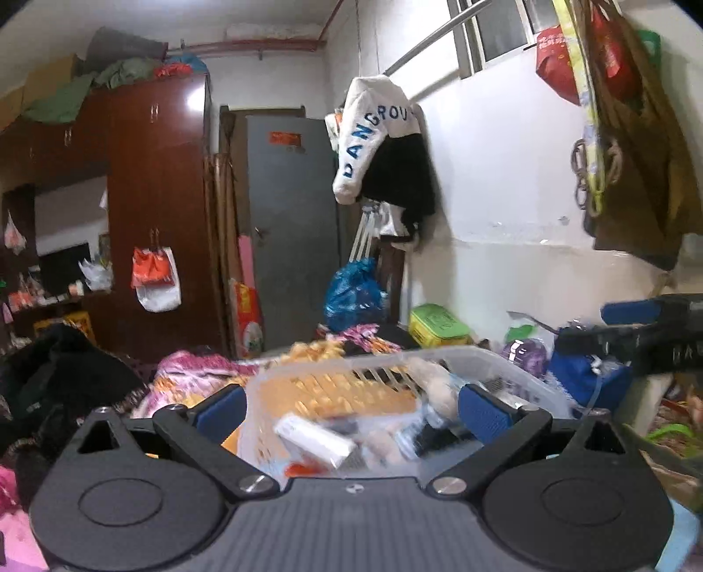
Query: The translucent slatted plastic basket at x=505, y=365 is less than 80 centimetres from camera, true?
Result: yes
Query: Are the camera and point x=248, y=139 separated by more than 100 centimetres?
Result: yes
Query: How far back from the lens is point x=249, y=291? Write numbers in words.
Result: two hundred forty-seven centimetres
